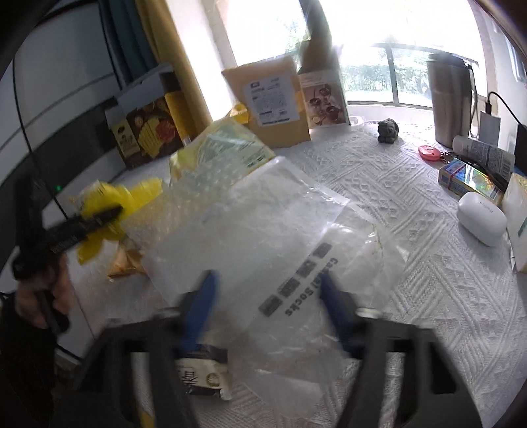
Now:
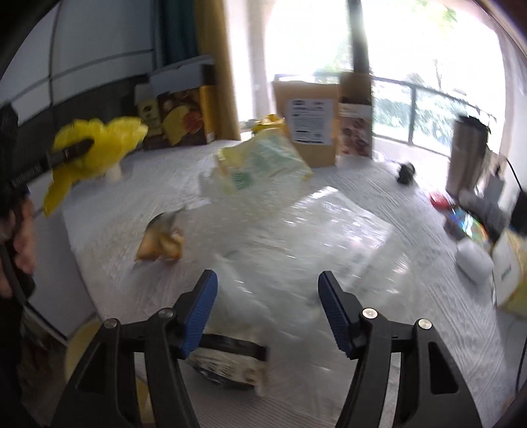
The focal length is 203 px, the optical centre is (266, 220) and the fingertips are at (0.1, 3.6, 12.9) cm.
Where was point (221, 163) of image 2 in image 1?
[175, 167]
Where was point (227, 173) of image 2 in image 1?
[181, 176]
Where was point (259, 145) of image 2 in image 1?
[209, 139]
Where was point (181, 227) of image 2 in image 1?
[147, 241]
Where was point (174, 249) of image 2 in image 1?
[142, 263]
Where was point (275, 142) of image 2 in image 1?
[228, 131]
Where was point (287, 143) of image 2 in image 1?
[243, 130]
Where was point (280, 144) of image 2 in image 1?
[234, 132]
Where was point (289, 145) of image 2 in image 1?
[246, 130]
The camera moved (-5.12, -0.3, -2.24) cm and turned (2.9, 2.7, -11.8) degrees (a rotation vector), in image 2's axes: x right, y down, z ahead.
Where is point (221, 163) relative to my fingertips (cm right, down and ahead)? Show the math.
Match in image 1: (175, 167)
Lens distortion: too large to triangulate
Estimated depth ≈ 23.4 cm
Right of the camera ≈ -5.4 cm
Down from the camera ≈ -6.9 cm
Offset = (right, down, depth) − fingertips = (-5.4, -6.9, 23.4) − (0.1, 3.6, 12.9) = (-5.5, -10.5, 10.5) cm
If I closed now, would that point be between the fingertips? no
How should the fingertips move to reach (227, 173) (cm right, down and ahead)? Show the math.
Match in image 1: (181, 176)
Lens distortion: too large to triangulate
Estimated depth ≈ 23.2 cm
Right of the camera ≈ -4.6 cm
Down from the camera ≈ -5.5 cm
Offset = (right, down, depth) − fingertips = (-4.6, -5.5, 23.2) − (0.1, 3.6, 12.9) = (-4.7, -9.1, 10.3) cm
If I closed now, would that point be between the fingertips? no
